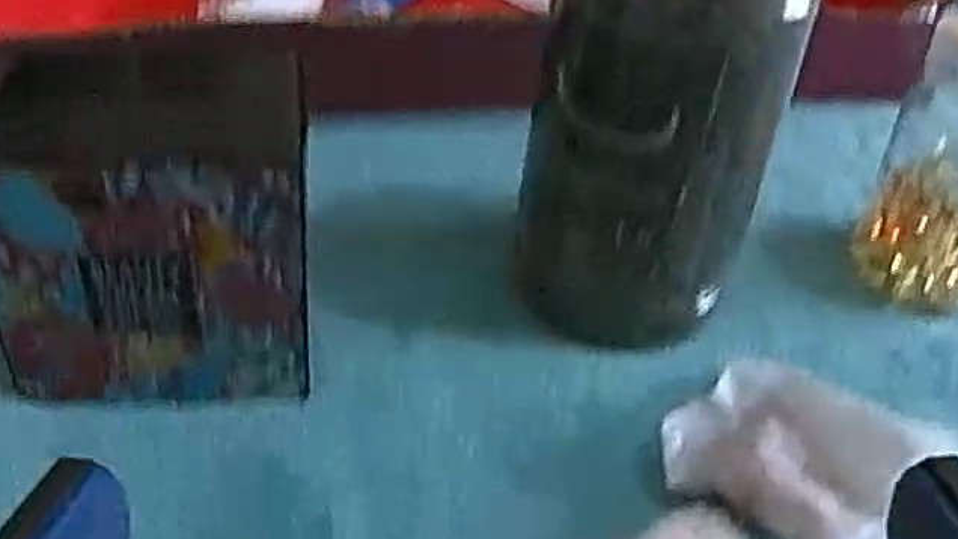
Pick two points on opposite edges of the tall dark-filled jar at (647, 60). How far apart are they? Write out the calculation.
True span ≈ 5.5 cm
Edge pixels: (547, 39), (794, 92)
Span in pixels = sqrt((794 - 547)^2 + (92 - 39)^2) = 253 px
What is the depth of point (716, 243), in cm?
21.1
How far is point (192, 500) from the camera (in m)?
0.172
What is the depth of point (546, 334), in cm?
22.6
